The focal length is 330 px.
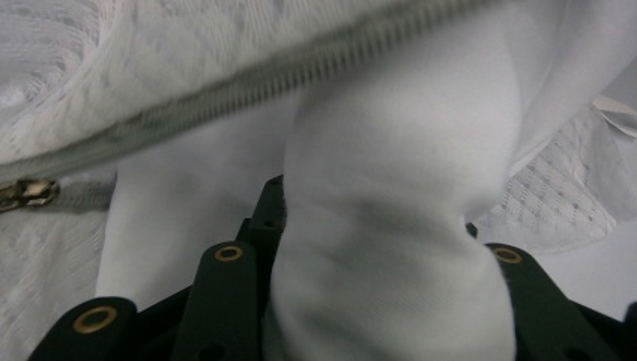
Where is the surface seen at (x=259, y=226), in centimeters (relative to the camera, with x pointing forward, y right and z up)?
(9.1, -1.7, -1.3)

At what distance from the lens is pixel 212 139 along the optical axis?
145 mm

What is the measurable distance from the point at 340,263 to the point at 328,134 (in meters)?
0.027

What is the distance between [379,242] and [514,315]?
0.097 ft

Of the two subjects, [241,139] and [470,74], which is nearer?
[470,74]

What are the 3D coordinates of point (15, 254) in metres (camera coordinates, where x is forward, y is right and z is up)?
(0.123, -0.115, -0.028)

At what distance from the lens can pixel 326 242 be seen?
0.219 ft

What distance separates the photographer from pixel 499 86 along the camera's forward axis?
0.224 feet

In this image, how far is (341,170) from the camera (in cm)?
6.7

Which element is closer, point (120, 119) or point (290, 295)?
point (290, 295)

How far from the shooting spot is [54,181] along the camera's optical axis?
136 millimetres

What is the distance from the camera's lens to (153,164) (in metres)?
0.143

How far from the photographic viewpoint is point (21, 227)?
0.127 meters

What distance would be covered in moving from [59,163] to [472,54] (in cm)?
15.5

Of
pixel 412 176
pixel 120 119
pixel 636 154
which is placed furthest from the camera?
pixel 636 154

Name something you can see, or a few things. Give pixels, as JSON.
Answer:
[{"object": "grey zipper", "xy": [301, 83]}]

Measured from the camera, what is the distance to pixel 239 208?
0.456 feet
